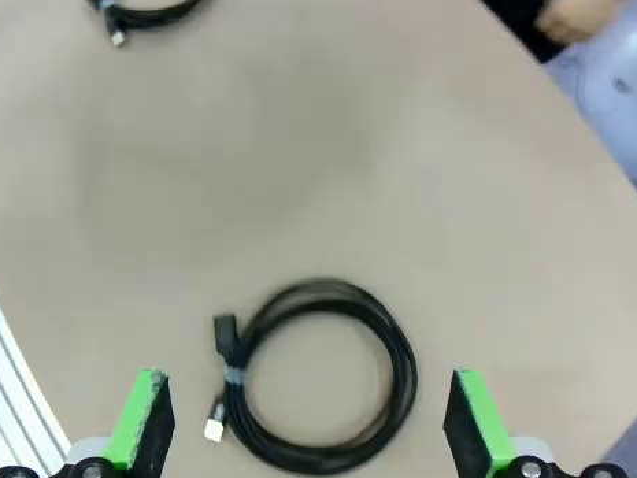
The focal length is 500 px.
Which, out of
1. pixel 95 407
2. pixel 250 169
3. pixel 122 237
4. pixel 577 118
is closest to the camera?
pixel 95 407

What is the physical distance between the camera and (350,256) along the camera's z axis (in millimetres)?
419

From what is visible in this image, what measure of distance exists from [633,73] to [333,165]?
6.033 feet

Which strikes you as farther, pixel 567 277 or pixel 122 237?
pixel 567 277

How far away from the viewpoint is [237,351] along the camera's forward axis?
372 millimetres

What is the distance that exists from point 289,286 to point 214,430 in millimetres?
128

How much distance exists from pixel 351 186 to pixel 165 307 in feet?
0.624

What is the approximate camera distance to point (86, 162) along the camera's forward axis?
0.421 meters

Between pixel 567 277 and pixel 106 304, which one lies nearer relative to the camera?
pixel 106 304

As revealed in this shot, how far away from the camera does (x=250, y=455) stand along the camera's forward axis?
366 mm

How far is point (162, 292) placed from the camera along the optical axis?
0.396m

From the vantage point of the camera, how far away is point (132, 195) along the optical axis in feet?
1.366

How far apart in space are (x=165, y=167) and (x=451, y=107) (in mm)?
280

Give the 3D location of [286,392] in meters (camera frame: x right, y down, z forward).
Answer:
(-0.024, 0.122, 0.383)

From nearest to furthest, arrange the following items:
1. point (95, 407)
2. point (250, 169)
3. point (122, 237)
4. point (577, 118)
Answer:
point (95, 407) → point (122, 237) → point (250, 169) → point (577, 118)

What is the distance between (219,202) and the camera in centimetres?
42.2

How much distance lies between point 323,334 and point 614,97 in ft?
5.698

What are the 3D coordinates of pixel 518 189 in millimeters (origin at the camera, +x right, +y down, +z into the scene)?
(193, -49, 454)

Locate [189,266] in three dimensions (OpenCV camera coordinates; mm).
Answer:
(-107, 22, 404)

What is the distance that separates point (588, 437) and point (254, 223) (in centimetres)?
36.6

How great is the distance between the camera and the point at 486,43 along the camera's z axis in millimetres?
504

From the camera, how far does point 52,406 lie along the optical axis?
0.362 metres

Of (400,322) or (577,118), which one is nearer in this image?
(400,322)
